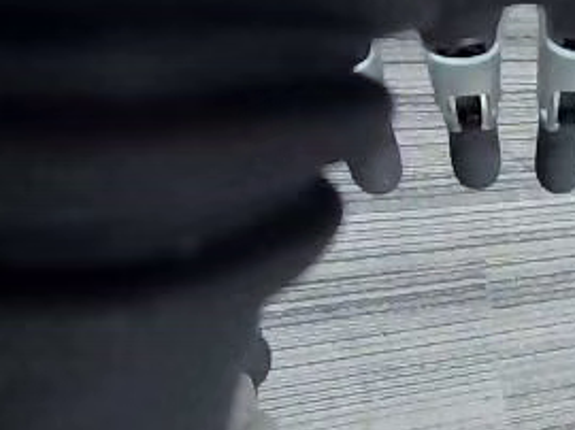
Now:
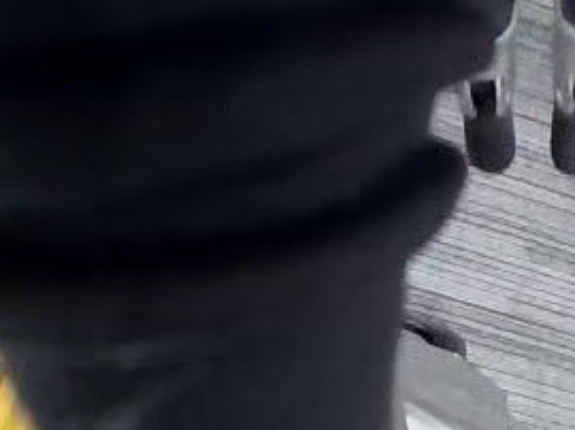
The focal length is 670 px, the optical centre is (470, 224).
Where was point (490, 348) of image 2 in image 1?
[293, 324]
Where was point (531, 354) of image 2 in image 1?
[341, 313]
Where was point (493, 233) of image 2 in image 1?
hidden
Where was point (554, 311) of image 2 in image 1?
[355, 258]
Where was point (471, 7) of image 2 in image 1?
on the gripper
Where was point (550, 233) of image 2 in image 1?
hidden
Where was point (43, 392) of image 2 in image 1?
on the gripper
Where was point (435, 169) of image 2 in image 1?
on the gripper
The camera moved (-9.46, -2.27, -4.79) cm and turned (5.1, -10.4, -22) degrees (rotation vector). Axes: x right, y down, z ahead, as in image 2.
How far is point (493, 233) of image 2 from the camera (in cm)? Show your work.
In image 1: hidden, so can't triangulate
Estimated depth ≈ 67.0 cm
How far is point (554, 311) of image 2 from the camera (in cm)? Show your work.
In image 1: (355, 258)
Lens distortion: small
With the camera's turn undone = (355, 258) rotated by (-5.1, 10.4, 22) degrees = (459, 294)
Shift in x = 459 − 554 = -95 px
Pixels from centre = 459 − 470 = -11 px
Depth = (focal length × move right − pixels from centre × move ahead) ÷ shift = (670 × (-9.46) − (-11) × (-4.79)) ÷ (-95) = (-6338.2 − 52.69) ÷ (-95) = -6390.89 ÷ (-95) = 67.3 cm
